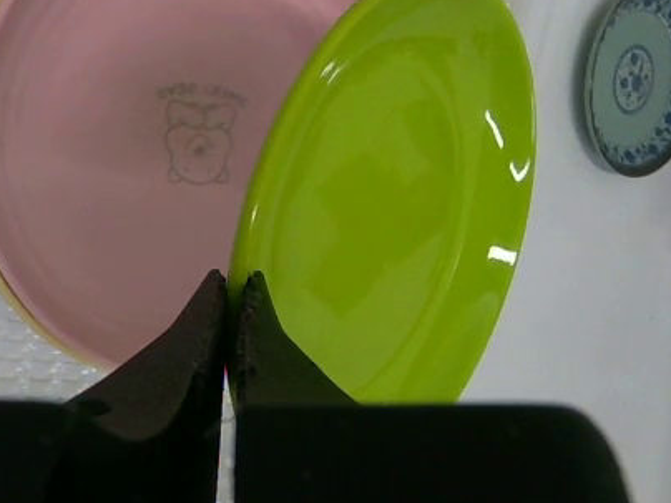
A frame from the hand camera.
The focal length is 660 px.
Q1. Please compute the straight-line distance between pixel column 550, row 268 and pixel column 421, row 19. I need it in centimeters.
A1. 37.5 cm

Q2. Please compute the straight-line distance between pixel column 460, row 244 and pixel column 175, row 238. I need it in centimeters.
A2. 11.6 cm

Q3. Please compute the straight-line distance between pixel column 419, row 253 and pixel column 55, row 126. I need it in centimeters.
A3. 13.8 cm

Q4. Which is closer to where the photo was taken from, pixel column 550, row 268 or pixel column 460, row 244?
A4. pixel column 460, row 244

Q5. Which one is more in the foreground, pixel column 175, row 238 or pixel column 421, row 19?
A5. pixel column 421, row 19

